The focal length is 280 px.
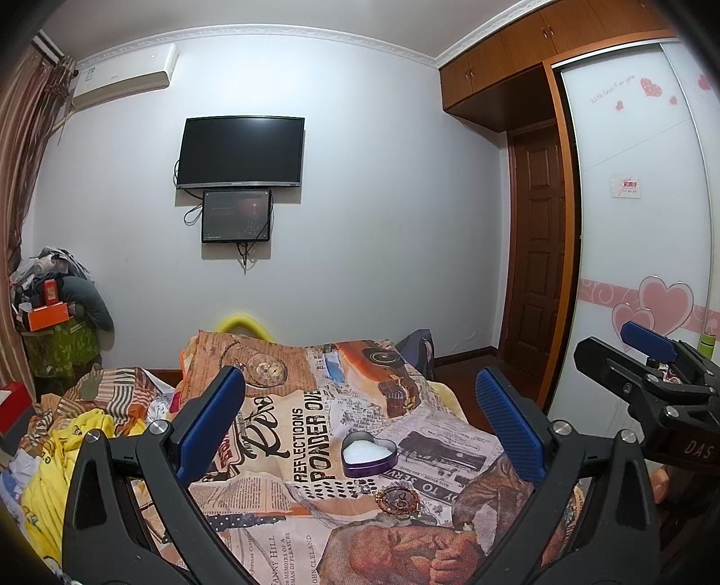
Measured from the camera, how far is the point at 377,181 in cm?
169.5

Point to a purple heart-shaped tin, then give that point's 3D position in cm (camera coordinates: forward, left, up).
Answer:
(369, 453), at (43.4, -1.6, -29.3)

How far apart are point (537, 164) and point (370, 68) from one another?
4.833ft

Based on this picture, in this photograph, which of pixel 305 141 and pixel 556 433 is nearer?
pixel 556 433

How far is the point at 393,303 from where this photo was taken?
187.2 cm

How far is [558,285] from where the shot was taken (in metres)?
1.64

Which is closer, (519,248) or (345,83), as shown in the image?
(345,83)

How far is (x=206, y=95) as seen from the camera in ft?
3.96

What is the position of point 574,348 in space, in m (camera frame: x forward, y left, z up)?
(1.025, -1.032, -0.281)

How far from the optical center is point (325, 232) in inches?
64.33

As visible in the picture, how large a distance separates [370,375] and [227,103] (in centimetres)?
170.9

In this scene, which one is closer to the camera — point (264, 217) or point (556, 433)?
point (556, 433)

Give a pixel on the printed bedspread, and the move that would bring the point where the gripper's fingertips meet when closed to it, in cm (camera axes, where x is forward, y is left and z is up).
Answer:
[288,423], offset (38.9, 15.1, -24.6)

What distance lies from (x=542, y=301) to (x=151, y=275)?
8.764ft

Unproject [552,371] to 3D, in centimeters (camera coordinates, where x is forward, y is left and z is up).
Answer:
(109.7, -95.8, -40.9)

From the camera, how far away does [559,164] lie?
150.0 centimetres

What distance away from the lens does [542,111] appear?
138.7 centimetres

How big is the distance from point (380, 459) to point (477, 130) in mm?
2446

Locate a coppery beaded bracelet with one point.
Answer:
(398, 498)

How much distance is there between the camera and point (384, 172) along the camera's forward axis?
170.3 cm

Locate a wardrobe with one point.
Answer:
(639,252)
